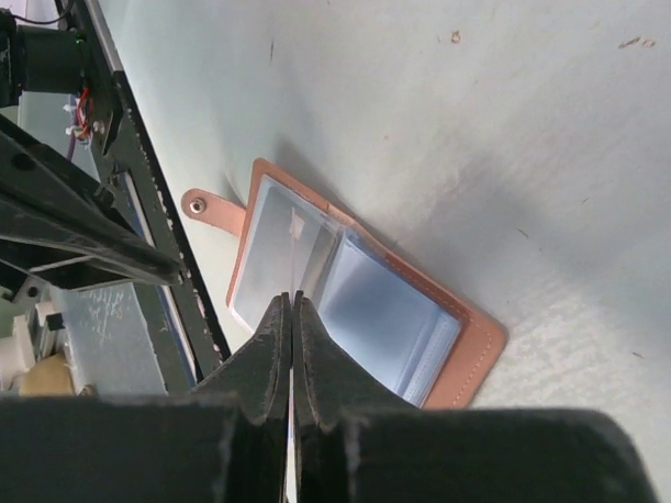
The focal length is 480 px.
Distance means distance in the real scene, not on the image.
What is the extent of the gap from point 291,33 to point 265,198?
0.085 meters

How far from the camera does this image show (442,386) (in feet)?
0.608

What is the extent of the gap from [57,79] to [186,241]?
0.242 meters

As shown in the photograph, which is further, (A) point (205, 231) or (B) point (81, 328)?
(B) point (81, 328)

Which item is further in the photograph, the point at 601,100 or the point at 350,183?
the point at 350,183

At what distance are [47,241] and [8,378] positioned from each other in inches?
37.21

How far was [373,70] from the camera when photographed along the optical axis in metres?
0.203

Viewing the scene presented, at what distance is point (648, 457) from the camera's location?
0.477ft

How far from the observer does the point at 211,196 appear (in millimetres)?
294

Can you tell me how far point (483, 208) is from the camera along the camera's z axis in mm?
174

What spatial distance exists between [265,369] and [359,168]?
14.5cm

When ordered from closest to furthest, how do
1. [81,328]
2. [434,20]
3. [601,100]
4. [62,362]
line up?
[601,100], [434,20], [81,328], [62,362]

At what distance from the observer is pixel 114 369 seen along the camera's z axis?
0.555 m

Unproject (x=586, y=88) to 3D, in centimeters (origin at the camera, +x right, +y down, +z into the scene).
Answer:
(7.4, -4.8, 14.5)

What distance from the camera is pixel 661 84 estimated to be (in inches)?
5.18

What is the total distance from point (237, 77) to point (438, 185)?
0.159 m

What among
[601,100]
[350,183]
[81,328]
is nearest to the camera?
[601,100]

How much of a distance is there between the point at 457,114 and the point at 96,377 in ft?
2.082

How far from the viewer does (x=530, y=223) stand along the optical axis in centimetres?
16.2

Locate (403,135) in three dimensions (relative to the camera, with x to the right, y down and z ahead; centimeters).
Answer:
(2.7, -4.7, 19.6)

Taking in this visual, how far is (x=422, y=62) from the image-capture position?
18.5cm

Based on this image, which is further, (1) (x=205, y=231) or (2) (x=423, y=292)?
(1) (x=205, y=231)

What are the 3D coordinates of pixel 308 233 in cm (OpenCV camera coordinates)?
(-1.4, -0.9, 23.4)
